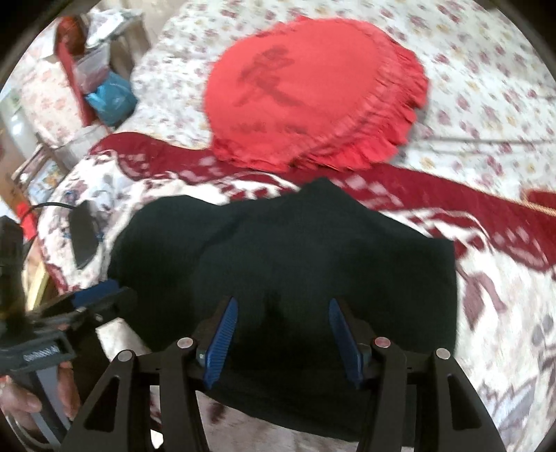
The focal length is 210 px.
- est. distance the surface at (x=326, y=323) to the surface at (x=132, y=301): 14.4 centimetres
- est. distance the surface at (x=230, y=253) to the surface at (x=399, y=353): 15.8 centimetres
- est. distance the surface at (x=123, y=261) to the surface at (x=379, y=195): 31.7 centimetres
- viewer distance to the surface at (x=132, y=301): 13.1 centimetres
